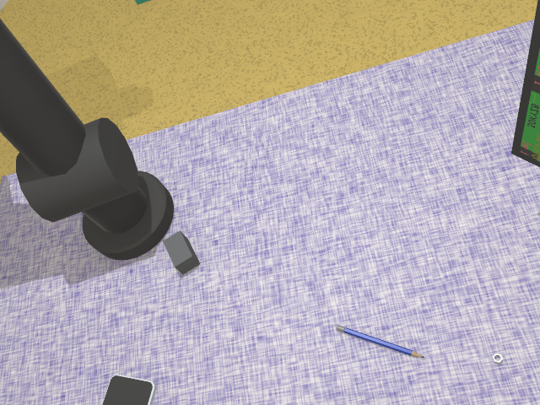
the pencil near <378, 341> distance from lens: 67.1 cm.
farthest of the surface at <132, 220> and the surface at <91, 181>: The surface at <132, 220>.
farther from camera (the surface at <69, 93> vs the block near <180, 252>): The surface at <69, 93>.
